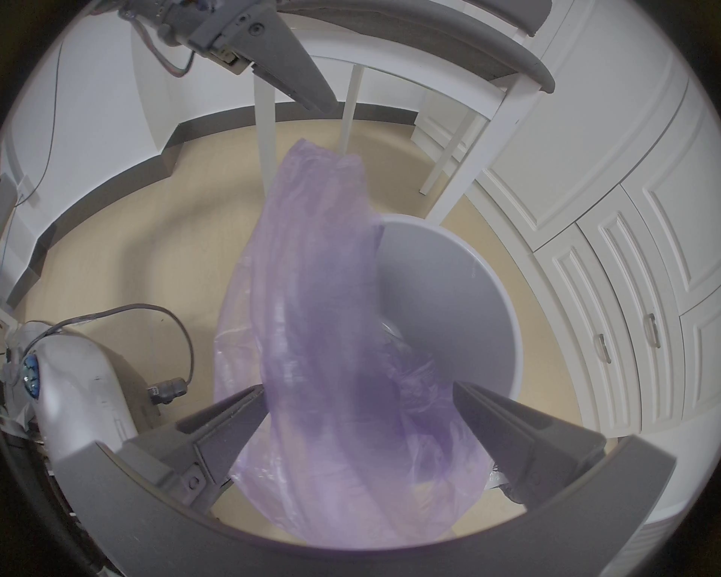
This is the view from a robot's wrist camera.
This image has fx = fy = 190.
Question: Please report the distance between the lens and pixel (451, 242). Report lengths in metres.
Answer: 0.196 metres

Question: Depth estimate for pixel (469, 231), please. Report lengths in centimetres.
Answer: 60.6 centimetres

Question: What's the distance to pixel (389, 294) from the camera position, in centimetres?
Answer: 30.8 centimetres

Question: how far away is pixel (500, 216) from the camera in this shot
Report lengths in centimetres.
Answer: 60.5 centimetres

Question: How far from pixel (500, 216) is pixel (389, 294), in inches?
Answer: 24.5 inches

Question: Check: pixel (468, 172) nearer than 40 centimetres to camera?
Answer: yes

